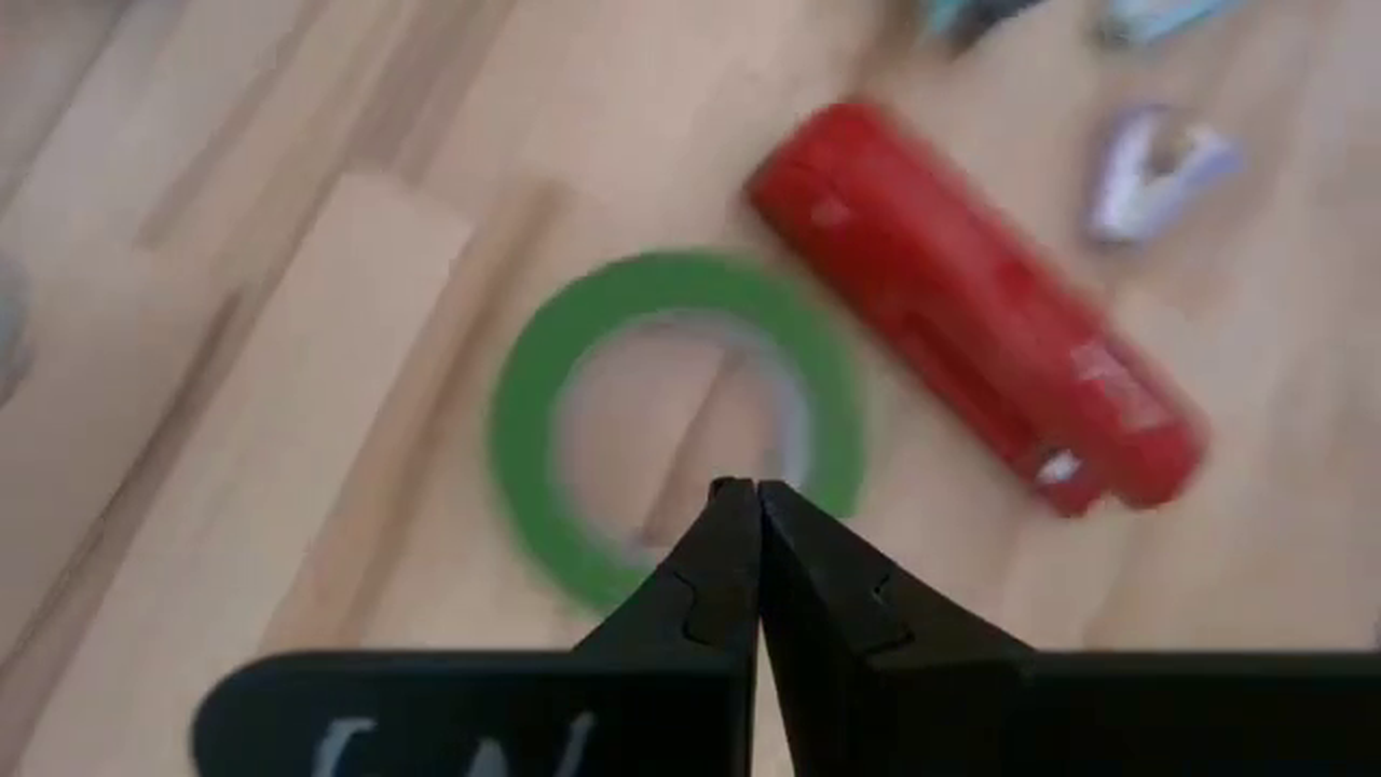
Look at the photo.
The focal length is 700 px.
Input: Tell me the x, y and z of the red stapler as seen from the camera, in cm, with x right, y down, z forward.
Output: (5.2, -5.7, 20.8)
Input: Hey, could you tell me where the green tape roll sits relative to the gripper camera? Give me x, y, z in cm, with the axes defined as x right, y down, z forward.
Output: (-1.1, -3.4, 21.4)
